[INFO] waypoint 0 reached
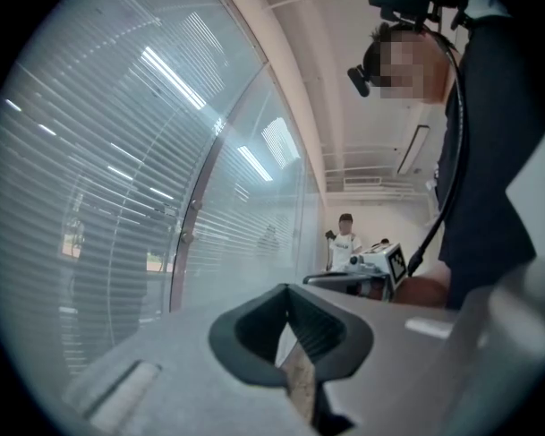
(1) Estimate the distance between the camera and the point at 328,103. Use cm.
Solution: 185 cm or so.
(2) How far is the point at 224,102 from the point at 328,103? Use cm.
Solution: I'd say 239 cm.
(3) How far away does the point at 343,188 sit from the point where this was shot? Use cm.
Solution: About 348 cm from the camera.
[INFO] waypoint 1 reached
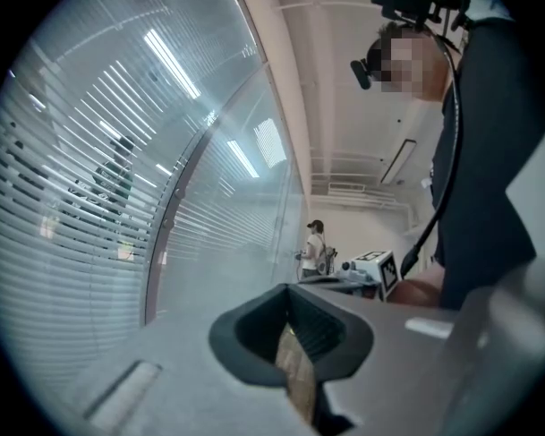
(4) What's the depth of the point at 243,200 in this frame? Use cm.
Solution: The point at 243,200 sits about 70 cm away.
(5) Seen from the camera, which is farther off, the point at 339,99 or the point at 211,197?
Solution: The point at 339,99 is farther.
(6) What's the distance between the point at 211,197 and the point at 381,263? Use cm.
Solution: The distance is about 54 cm.
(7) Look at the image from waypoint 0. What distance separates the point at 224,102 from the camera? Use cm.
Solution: Looks like 45 cm.
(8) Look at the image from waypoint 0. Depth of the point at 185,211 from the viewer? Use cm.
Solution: Looks like 35 cm.
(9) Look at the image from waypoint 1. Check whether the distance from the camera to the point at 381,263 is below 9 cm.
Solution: no
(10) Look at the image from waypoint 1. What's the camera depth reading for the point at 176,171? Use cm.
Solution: 35 cm or so.
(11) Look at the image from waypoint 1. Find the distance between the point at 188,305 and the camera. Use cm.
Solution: The depth is 39 cm.
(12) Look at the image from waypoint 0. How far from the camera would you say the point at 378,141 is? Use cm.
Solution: Around 222 cm.
